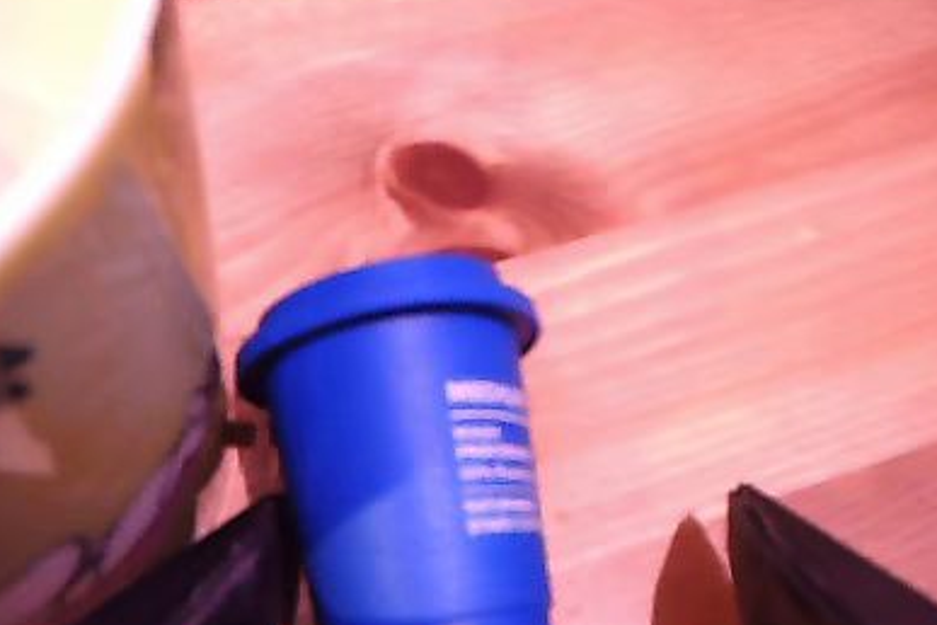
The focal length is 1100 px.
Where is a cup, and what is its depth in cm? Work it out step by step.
Position in the image: (386, 371)
Edges: (288, 491), (530, 444)
Size in the image = sqrt((530 - 288)^2 + (491 - 444)^2) = 247 px
Physical size: about 2.7 cm
Depth = focal length * physical size / size in the image = 1100 * 2.7 / 247 = 12.0 cm
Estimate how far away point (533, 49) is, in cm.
18.7
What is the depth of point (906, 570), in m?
0.138
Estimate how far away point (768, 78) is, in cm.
18.6
